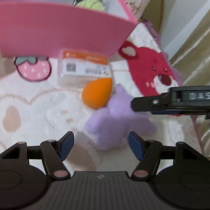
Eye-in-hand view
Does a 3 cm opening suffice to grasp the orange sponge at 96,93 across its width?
No
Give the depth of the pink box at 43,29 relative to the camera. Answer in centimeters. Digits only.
16.0
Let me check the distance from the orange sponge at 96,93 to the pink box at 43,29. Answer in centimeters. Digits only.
12.5
